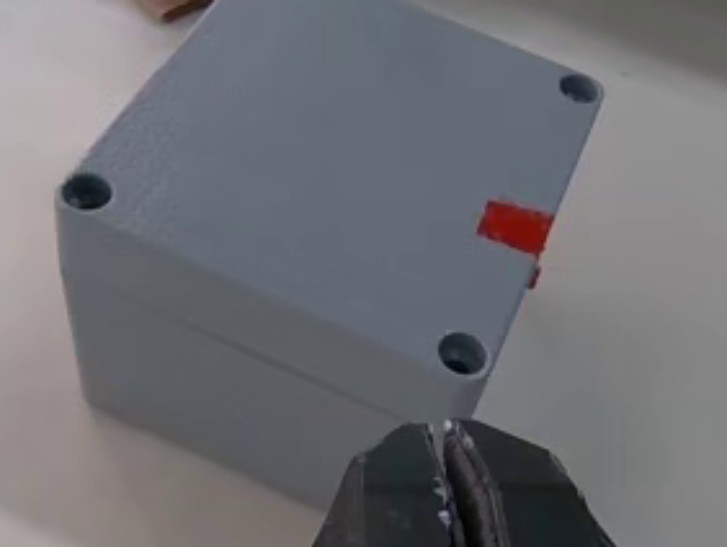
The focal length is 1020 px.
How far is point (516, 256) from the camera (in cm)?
16.2
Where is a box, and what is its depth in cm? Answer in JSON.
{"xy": [305, 223], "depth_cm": 15.9}
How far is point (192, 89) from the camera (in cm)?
17.0
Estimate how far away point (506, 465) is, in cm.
8.2
